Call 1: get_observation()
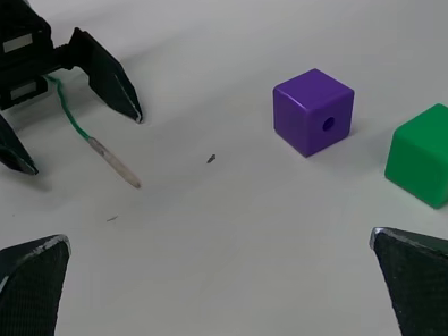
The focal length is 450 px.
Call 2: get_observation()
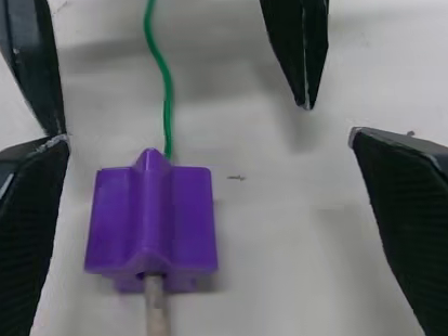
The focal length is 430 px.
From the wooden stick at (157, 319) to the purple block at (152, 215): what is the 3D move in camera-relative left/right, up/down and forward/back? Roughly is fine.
Left 1 mm, up 28 mm and back 5 mm
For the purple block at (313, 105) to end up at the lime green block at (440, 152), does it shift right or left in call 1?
Right
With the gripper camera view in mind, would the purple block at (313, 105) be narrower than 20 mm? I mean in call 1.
No
